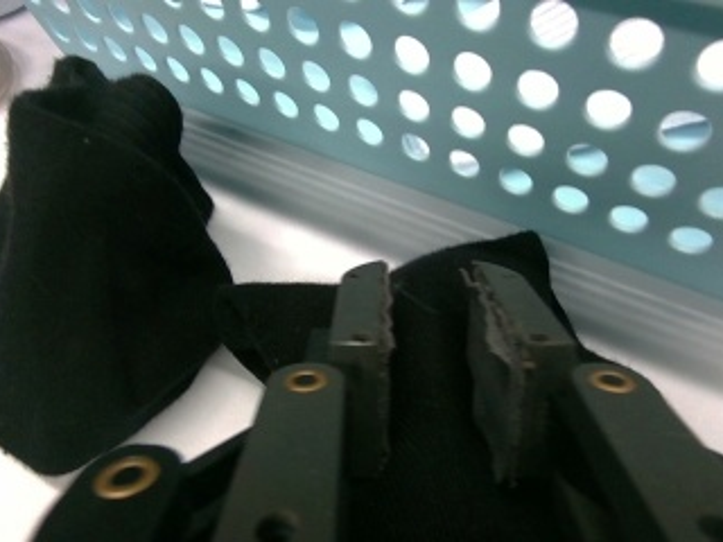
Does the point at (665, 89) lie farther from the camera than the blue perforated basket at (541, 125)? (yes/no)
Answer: no
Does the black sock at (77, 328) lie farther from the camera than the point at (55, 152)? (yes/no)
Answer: yes
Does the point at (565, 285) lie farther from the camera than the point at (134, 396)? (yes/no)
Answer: yes
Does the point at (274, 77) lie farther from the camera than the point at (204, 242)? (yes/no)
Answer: yes
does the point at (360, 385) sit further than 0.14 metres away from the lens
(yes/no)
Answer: no
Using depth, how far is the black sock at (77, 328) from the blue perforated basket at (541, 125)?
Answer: 0.117 metres
